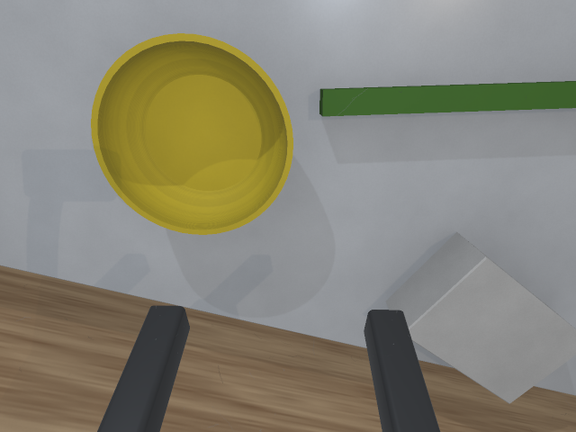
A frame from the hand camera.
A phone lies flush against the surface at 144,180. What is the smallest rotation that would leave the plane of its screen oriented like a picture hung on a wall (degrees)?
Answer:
Approx. 35°
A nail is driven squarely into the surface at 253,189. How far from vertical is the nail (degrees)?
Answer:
Approx. 52°
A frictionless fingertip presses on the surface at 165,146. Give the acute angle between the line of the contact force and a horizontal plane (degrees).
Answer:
Approx. 90°
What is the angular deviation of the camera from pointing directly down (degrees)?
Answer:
Approx. 23°
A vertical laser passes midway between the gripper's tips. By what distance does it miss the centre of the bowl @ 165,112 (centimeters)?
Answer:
Approx. 6.2 cm
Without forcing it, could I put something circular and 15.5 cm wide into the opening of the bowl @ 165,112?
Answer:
No
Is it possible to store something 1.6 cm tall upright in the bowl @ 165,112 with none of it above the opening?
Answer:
Yes
